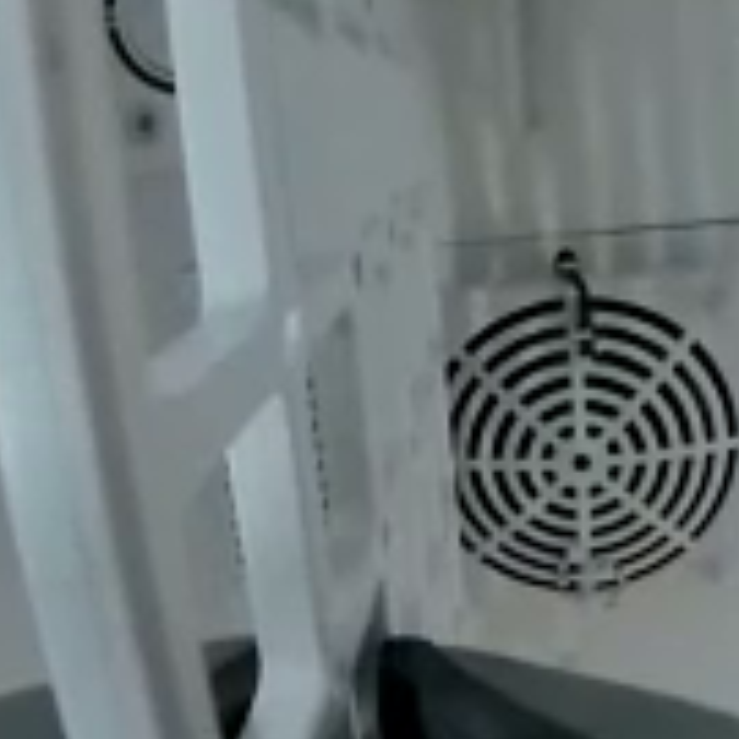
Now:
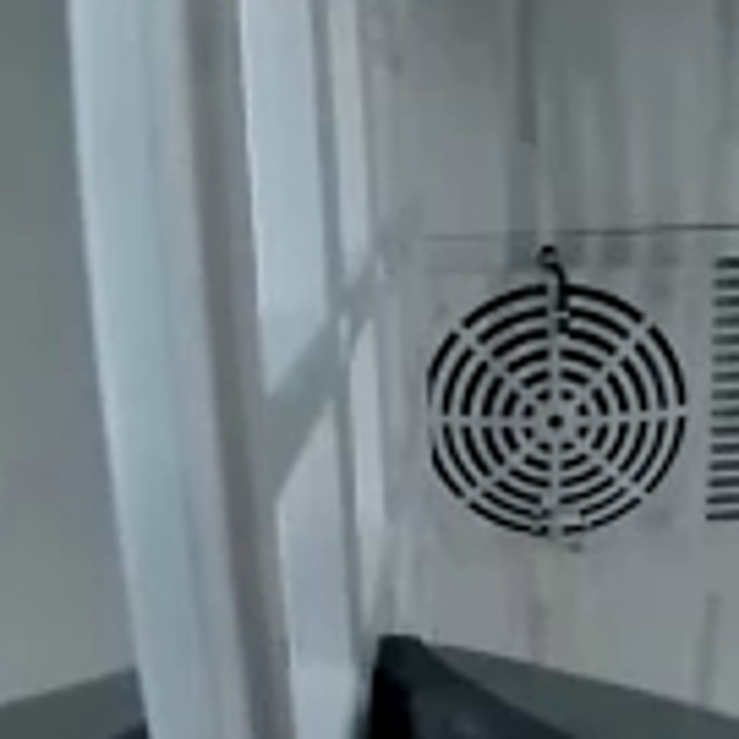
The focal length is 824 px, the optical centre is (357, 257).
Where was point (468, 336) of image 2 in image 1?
[472, 364]
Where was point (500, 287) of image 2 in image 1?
[508, 304]
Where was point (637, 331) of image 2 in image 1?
[676, 349]
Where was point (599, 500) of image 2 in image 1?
[636, 551]
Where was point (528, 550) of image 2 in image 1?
[555, 607]
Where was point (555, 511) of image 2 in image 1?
[585, 566]
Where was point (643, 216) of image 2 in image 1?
[676, 210]
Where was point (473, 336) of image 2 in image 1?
[478, 364]
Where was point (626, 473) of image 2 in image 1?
[668, 518]
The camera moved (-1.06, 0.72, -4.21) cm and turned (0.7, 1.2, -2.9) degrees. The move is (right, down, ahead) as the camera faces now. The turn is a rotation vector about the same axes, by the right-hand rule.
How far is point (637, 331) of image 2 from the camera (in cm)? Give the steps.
In image 1: (676, 349)
Lens distortion: too large to triangulate
Depth by eye ≈ 24.3 cm
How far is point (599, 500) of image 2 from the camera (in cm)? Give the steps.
In image 1: (636, 551)
Lens distortion: too large to triangulate
Depth by eye ≈ 25.2 cm
